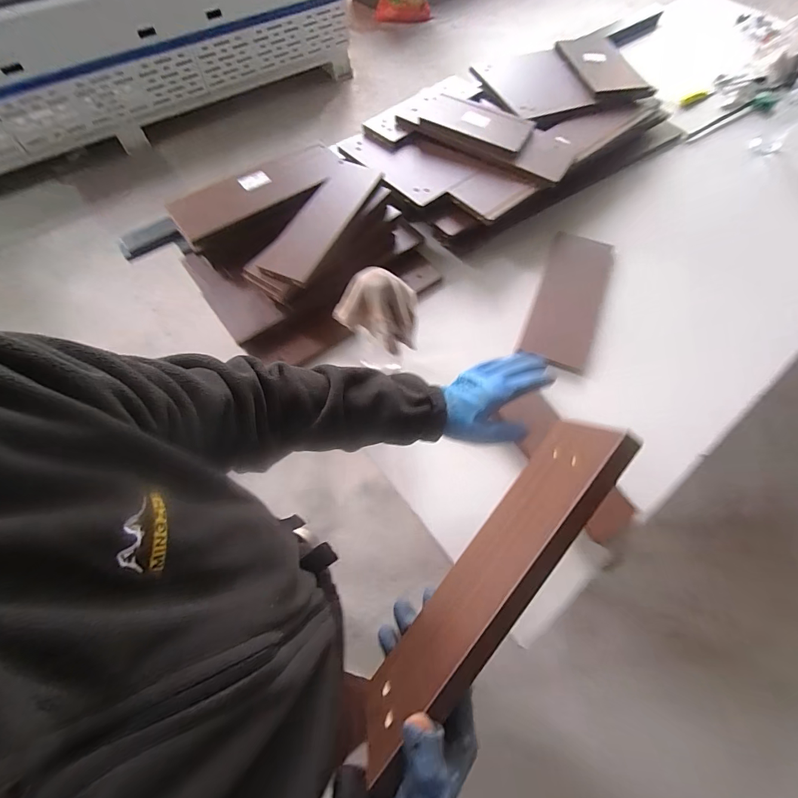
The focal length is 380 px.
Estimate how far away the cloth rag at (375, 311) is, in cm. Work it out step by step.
Edges: (338, 301), (415, 347)
Actual span ≈ 14.5 cm
Apparent span = √((415 − 338)² + (347 − 301)²) = 90 px
Distance = focal length × actual span / apparent span = 380 × 14.5 / 90 = 61.2 cm
